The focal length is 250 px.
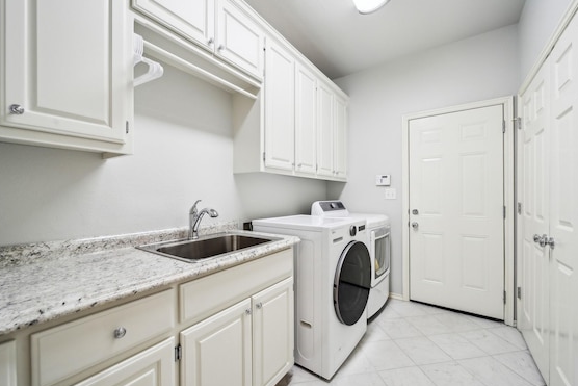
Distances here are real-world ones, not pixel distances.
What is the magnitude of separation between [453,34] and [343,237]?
2.30 metres

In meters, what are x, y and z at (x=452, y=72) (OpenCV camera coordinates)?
(1.68, -1.23, 2.45)

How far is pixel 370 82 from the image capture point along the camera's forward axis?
9.52 feet

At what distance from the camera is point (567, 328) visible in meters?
1.10

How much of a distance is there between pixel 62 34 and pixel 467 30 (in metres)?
2.99

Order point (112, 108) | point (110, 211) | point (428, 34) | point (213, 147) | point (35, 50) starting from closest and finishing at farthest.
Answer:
point (35, 50)
point (112, 108)
point (110, 211)
point (213, 147)
point (428, 34)

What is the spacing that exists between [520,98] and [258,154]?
2243 millimetres

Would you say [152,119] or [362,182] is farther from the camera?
[362,182]

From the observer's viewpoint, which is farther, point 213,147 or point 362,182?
point 362,182

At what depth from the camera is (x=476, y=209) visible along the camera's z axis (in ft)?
7.45

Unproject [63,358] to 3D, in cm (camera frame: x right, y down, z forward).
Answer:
(-59, 43, 67)

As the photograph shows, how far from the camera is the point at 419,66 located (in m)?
2.61

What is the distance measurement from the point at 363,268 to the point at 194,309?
1343 millimetres

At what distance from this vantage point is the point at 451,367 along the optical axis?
160 cm

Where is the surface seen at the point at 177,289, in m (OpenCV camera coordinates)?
(-0.41, 0.36, 0.93)

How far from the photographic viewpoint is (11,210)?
104 centimetres

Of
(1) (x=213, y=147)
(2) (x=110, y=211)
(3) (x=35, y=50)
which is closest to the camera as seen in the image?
(3) (x=35, y=50)

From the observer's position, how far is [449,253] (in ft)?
7.87

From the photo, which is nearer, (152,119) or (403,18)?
(152,119)

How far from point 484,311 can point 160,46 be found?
3.27 m

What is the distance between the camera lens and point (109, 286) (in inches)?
30.1

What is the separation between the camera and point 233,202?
1950 mm

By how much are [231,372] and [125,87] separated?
1.33 metres
